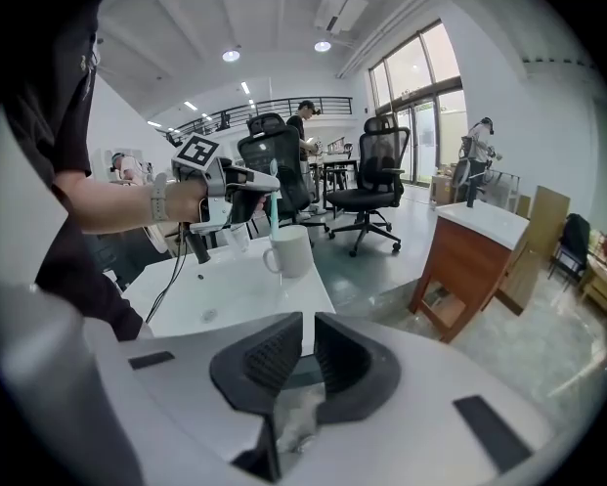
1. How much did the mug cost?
The photo can't show what the mug cost.
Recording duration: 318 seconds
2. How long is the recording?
The recording lasts 318 seconds.
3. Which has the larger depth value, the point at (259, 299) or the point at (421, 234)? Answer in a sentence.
I'd go with the point at (421, 234).
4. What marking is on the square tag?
A black-and-white blocky marker pattern
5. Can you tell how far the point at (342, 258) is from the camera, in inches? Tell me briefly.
45.1 inches, roughly.
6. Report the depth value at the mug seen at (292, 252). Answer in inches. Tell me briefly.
11.3 inches from the camera.
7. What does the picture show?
In a bright room with office chairs and several people, someone's arm reaches over a white surface with a hand-held device near a mug, with dark gripper jaws in the foreground.
